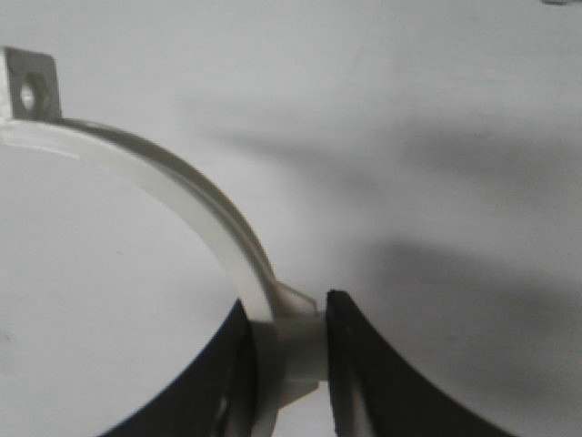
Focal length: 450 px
<question>Along the viewing direction, how far away is the spot at (330,145)? A rough figure will do.</question>
<answer>200 mm</answer>
<question>distance between the spot at (460,368) and the spot at (581,219)? A rough figure will do.</question>
<answer>83 mm</answer>
<question>In this picture, how far from the camera is the spot at (460,368)? A rough figure will do.</question>
<answer>205 mm</answer>
<question>How much more depth does the spot at (356,89) have than the spot at (245,246)? A rough figure will do.</question>
<answer>97 mm</answer>
<question>need distance the spot at (330,145) to the spot at (356,89)
A rough figure will do.</question>
<answer>26 mm</answer>
<question>Estimate the distance from the camera to the spot at (581,219). A rough figure will do.</question>
<answer>192 mm</answer>
